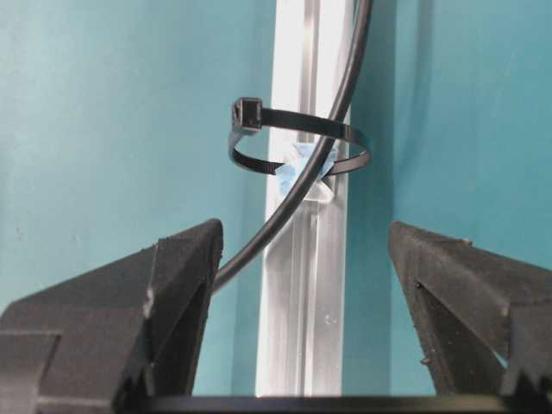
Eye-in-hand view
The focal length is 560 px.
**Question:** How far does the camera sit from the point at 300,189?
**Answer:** Approximately 190 mm

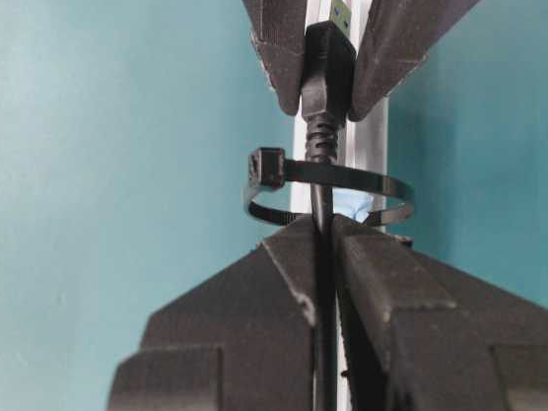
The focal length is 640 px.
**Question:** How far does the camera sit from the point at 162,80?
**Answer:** Approximately 242 mm

